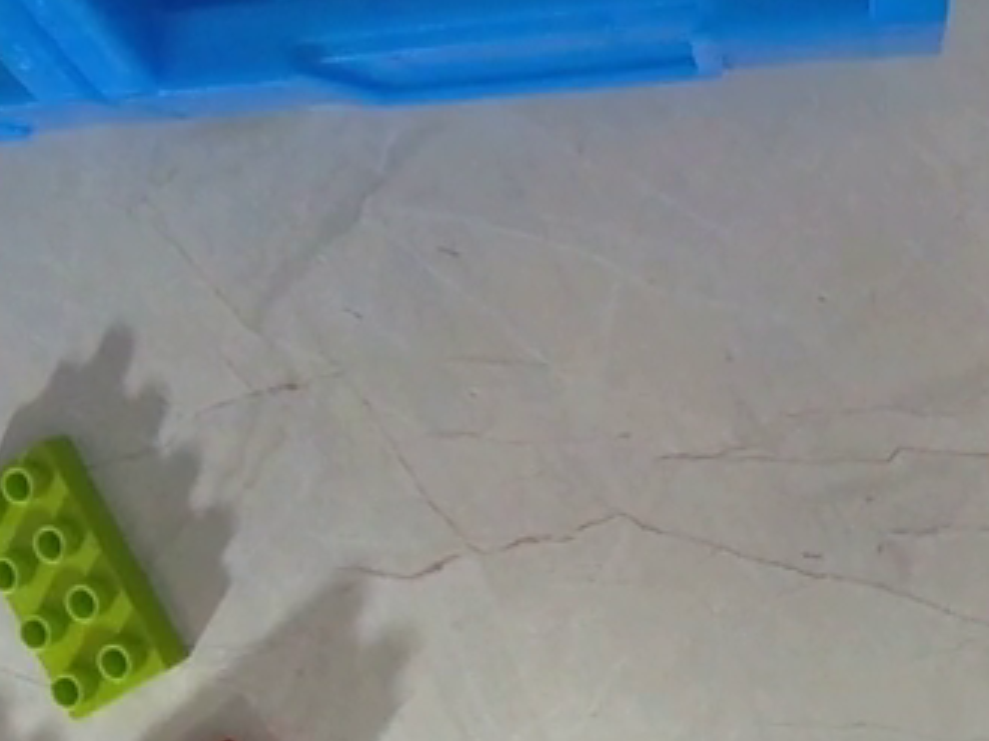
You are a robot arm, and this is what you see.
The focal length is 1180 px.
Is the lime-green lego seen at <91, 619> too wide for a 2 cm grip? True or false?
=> True.
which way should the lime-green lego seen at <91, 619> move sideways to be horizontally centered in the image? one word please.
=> right
